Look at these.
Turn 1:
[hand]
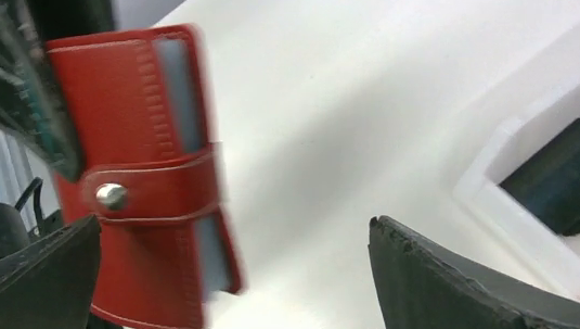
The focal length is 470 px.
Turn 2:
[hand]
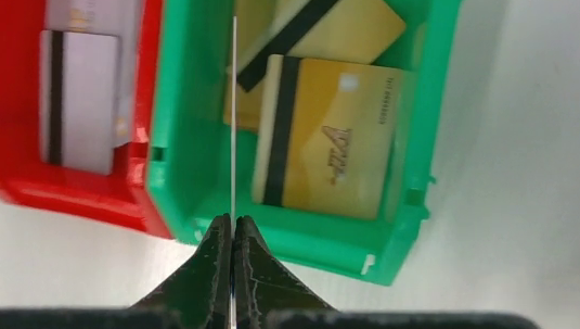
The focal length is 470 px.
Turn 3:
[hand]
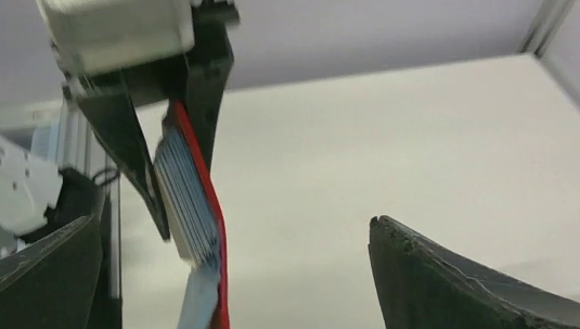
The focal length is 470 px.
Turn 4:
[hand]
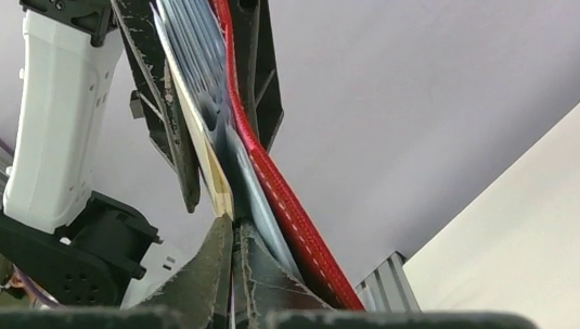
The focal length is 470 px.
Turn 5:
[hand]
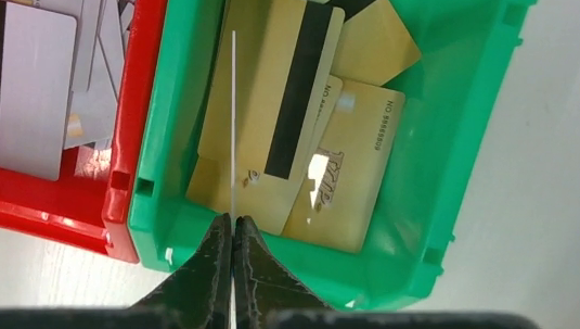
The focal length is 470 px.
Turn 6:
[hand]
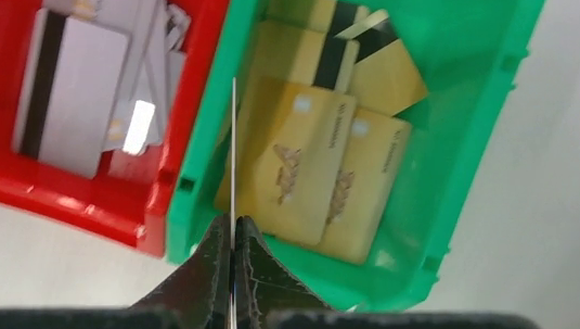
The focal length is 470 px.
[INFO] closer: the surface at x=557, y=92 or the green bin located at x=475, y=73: green bin located at x=475, y=73
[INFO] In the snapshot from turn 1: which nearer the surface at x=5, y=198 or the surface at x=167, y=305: surface at x=167, y=305
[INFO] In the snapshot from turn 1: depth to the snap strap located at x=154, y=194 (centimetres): 14.3
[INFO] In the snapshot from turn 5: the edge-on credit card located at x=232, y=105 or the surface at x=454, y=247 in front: edge-on credit card located at x=232, y=105
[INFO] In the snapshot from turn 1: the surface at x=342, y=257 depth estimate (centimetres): 39.8
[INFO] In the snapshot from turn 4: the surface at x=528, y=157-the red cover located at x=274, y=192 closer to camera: red cover located at x=274, y=192
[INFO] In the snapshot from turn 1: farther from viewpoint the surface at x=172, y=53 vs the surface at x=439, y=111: surface at x=439, y=111
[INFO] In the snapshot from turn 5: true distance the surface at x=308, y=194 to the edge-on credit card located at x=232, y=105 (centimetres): 6.0
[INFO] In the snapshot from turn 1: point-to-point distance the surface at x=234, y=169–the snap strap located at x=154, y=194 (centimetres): 32.7
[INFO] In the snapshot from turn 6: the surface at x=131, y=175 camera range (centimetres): 26.9
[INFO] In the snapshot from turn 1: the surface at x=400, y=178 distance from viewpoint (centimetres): 41.6
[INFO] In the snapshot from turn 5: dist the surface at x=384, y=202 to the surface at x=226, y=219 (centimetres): 11.6
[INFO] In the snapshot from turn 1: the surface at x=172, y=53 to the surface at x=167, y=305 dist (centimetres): 8.4
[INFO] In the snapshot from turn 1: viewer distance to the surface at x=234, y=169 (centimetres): 47.0
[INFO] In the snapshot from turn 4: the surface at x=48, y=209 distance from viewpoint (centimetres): 36.6
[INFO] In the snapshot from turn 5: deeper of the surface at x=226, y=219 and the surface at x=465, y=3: surface at x=465, y=3
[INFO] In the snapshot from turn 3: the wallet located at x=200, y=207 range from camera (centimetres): 21.9
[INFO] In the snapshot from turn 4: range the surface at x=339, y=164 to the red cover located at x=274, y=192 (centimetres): 58.4
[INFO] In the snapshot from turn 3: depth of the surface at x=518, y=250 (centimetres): 60.2
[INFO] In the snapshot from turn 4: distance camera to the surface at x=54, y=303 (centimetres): 39.1
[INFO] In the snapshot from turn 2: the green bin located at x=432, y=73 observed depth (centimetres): 19.0
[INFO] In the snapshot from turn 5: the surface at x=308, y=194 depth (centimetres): 24.3
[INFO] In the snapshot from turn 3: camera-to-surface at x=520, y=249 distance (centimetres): 60.4
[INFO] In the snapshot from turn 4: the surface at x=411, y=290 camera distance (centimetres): 66.3
